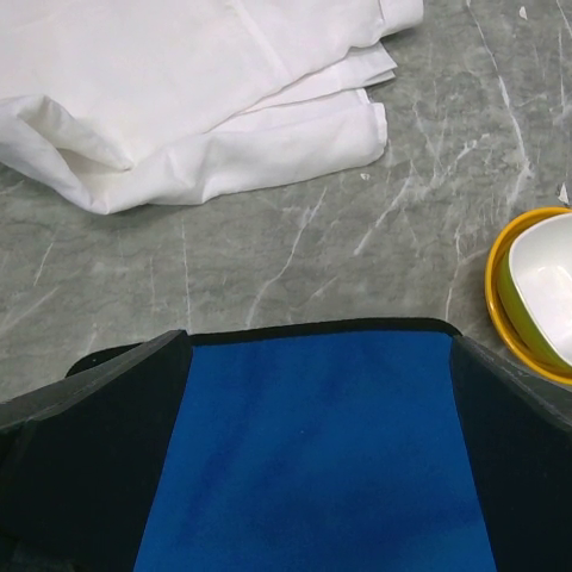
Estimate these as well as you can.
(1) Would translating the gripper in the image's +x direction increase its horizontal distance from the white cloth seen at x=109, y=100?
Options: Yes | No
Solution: Yes
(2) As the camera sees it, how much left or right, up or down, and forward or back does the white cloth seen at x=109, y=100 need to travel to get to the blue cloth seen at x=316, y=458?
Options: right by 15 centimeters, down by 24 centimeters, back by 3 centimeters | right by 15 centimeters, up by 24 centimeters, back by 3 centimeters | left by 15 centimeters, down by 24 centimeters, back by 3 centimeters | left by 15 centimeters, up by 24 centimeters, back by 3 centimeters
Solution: right by 15 centimeters, down by 24 centimeters, back by 3 centimeters
